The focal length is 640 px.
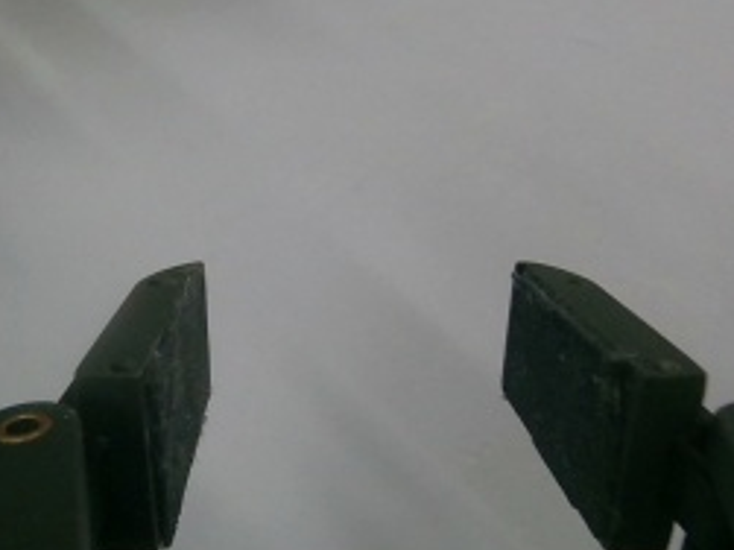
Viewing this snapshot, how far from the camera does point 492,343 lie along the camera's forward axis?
0.577 ft

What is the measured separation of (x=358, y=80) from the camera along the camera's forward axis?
0.230 m

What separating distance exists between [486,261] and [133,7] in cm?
18.6

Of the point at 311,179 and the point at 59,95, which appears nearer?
the point at 311,179

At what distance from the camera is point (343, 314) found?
7.19 inches

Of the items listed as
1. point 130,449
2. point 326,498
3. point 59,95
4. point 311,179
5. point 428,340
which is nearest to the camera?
point 130,449

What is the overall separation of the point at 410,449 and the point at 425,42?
15.0cm

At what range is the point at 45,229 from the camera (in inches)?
8.04

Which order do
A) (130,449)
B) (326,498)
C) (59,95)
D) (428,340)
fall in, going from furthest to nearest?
(59,95)
(428,340)
(326,498)
(130,449)

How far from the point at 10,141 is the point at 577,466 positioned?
226 mm

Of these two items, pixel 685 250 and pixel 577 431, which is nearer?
pixel 577 431

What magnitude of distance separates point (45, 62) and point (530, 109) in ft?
0.619

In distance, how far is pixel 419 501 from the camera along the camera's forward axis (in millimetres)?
156

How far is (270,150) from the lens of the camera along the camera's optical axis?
0.215 metres

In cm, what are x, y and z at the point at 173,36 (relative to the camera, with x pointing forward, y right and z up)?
(24.8, -7.7, 9.5)

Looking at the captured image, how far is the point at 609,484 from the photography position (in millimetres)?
77

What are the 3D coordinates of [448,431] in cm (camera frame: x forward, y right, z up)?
(16.4, 2.0, -4.0)

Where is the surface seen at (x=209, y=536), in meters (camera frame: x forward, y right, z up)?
(0.153, -0.039, -0.065)

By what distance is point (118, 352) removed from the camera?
0.241 ft

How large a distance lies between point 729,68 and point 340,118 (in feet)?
0.426

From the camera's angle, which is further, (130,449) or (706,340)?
(706,340)

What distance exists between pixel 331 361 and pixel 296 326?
0.050ft

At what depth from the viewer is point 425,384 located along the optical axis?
171 mm
